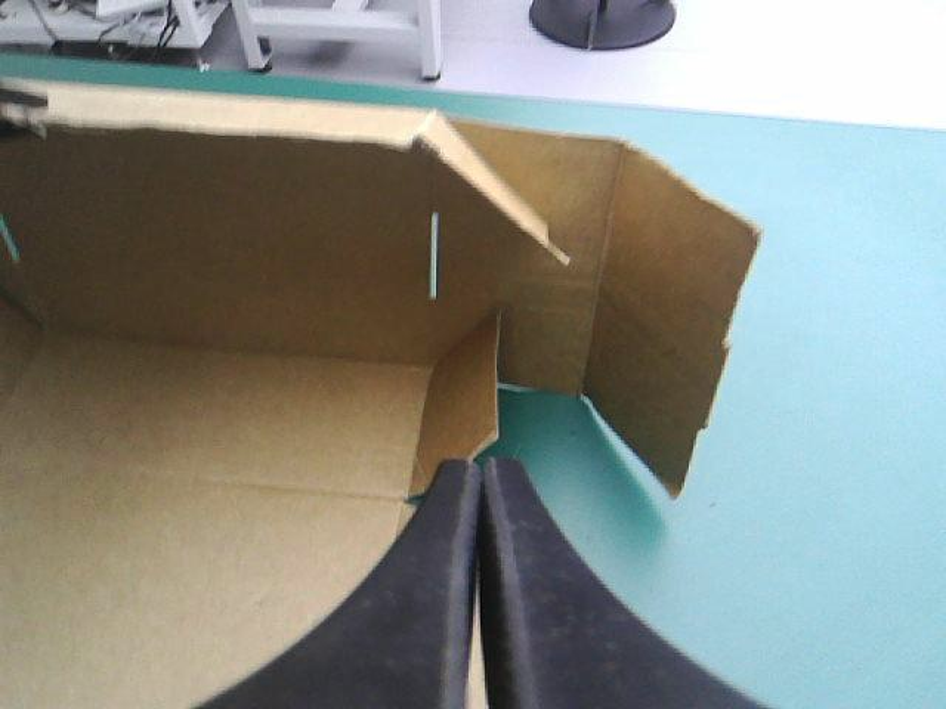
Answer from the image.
Compared with the fingertips, the box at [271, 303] sits off to the side by 123 millimeters left.
In the gripper's forward direction, the gap from the tips to the box measures 314 millimeters.
